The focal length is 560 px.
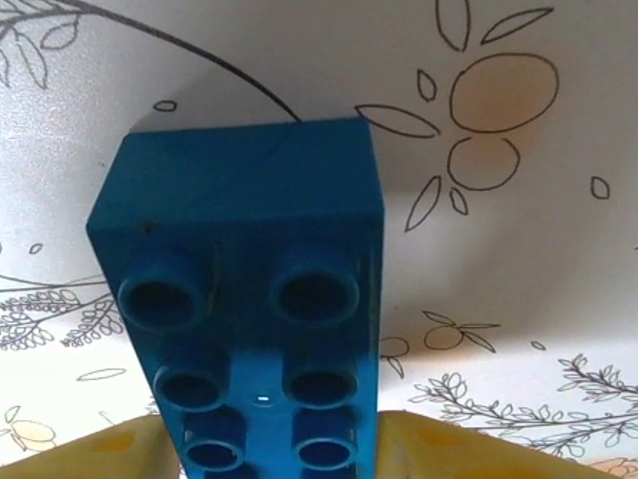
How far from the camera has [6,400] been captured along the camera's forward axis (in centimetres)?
11.1

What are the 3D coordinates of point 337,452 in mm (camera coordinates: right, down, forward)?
(3, 30, 81)

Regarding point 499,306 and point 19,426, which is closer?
point 499,306

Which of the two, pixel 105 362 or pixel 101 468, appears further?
pixel 105 362

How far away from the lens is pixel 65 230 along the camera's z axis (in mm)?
81

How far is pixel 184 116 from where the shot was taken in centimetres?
6.9

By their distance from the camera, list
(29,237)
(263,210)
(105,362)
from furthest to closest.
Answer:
(105,362), (29,237), (263,210)

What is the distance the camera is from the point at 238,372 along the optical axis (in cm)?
7.1

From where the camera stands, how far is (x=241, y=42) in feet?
0.208

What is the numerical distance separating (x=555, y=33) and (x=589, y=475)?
0.053 metres

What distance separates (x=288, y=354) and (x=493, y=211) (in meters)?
0.036

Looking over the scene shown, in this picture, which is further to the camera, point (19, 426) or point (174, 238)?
point (19, 426)

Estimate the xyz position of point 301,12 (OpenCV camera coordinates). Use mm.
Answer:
(-2, -25, 62)

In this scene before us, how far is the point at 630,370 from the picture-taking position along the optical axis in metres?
0.108

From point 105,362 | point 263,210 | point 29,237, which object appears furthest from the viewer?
point 105,362

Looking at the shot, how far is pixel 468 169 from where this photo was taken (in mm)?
77

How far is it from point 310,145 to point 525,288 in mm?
47

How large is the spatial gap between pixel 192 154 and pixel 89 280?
0.117ft

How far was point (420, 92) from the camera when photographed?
0.069m

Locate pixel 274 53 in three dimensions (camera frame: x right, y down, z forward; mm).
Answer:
(-5, -22, 65)

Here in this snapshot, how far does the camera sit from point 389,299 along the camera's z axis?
9.3 cm
